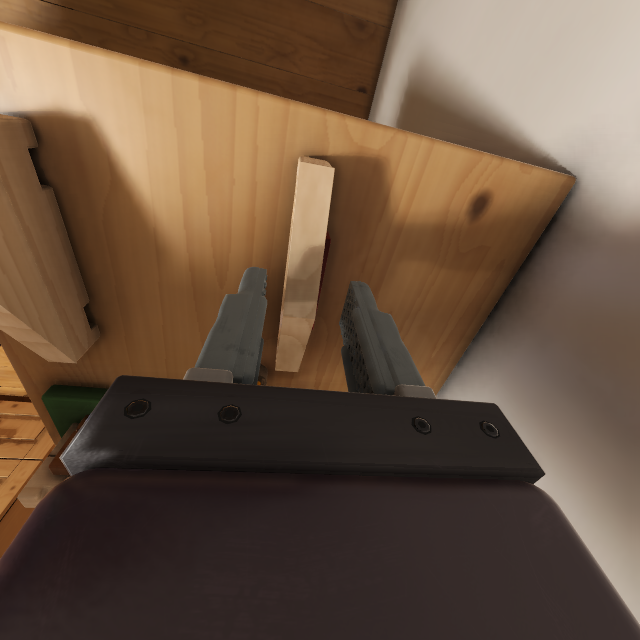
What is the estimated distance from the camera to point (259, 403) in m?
0.062

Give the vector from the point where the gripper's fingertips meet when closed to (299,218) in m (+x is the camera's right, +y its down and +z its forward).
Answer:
(-0.004, -0.045, 0.007)

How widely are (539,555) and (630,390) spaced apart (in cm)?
18.3

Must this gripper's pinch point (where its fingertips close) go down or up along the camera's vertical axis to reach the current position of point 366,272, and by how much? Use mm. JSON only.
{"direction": "up", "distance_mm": 27}

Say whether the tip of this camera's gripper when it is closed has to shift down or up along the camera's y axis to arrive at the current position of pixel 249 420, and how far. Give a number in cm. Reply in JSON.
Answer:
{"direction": "down", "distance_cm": 3.3}

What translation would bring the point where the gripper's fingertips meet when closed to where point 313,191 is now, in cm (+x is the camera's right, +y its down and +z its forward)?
(0.4, -6.0, 0.5)

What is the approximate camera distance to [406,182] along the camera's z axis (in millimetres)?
197

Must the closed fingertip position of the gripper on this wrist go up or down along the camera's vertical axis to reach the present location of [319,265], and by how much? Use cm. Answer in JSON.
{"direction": "up", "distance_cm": 2.0}

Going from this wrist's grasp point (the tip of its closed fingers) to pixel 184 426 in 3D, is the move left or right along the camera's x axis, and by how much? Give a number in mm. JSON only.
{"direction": "left", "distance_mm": 19}

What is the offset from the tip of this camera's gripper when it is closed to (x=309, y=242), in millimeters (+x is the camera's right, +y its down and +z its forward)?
(2, -33, 11)

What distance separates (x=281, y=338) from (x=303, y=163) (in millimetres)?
108

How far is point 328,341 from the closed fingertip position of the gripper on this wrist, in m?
0.127

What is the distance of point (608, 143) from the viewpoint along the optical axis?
7.49 inches

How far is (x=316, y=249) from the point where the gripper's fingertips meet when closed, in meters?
0.032

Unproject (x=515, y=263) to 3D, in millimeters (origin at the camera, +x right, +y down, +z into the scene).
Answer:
(167, -48, 240)

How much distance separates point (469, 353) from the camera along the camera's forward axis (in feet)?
0.962

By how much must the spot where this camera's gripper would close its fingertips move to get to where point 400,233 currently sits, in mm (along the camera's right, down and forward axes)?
(70, -55, 65)

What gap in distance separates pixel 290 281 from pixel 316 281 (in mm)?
16

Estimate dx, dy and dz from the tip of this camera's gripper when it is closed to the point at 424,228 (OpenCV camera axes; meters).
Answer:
(0.088, -0.058, 0.064)

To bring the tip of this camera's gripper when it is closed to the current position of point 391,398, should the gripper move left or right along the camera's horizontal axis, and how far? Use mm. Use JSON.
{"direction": "right", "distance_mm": 26}
